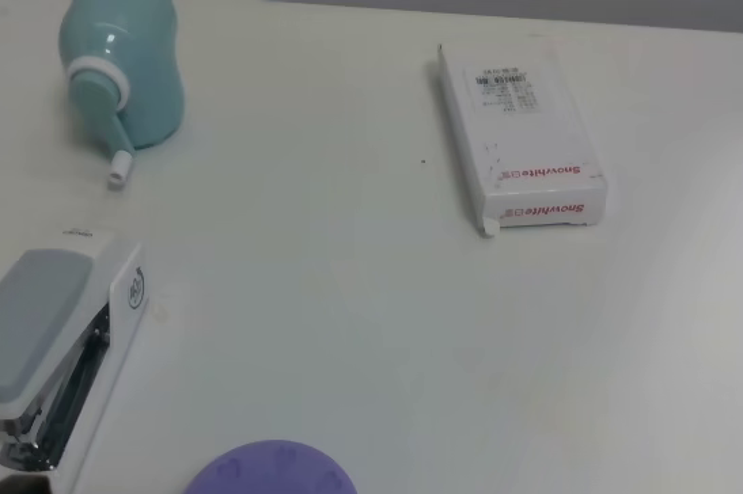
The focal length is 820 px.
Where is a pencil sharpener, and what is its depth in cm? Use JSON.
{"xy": [125, 69], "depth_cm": 47.8}
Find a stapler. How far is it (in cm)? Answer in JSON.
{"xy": [42, 353], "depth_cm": 35.6}
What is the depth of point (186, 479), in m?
0.40
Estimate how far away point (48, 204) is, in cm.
50.7
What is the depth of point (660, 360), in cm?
44.1
